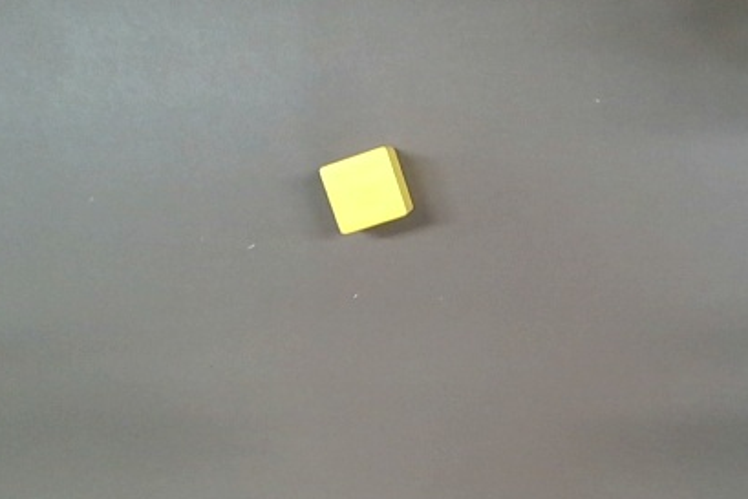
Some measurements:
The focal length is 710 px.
Query: How wide is the yellow block where the fingers would close on it?
Result: 0.054 meters
